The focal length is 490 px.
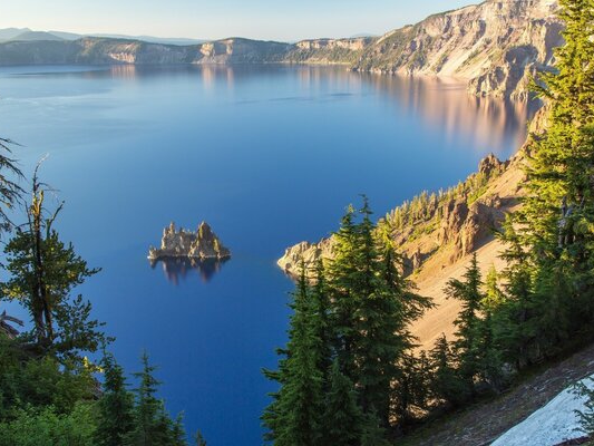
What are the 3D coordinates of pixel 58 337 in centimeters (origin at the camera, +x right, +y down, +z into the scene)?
(-1237, 592, 2549)

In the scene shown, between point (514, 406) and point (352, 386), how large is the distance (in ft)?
20.6

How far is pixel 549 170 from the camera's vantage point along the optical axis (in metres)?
22.8

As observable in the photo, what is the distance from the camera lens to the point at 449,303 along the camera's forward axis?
228ft

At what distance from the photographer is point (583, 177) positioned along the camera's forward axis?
21483mm

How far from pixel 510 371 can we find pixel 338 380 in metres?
12.5

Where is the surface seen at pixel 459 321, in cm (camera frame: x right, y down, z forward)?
(863, 523, 2633)

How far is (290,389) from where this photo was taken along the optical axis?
17967 mm

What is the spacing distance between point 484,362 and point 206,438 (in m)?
43.5

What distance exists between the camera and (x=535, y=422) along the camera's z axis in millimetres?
14140

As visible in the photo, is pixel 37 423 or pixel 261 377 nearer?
pixel 37 423

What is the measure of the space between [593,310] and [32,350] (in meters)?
26.2

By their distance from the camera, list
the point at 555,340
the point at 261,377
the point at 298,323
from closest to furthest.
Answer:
1. the point at 298,323
2. the point at 555,340
3. the point at 261,377

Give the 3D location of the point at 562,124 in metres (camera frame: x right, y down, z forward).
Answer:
(11.87, -4.42, 22.27)

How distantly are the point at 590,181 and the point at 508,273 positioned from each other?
6290 millimetres

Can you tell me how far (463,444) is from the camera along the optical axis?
17.9m

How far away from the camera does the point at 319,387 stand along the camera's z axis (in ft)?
58.4

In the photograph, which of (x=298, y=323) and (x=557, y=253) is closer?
(x=298, y=323)

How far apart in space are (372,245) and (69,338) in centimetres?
1556

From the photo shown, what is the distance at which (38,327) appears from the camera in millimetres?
24002

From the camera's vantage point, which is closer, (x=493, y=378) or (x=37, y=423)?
(x=37, y=423)

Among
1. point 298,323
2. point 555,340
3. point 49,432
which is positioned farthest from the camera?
point 555,340

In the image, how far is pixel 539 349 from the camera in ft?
75.0
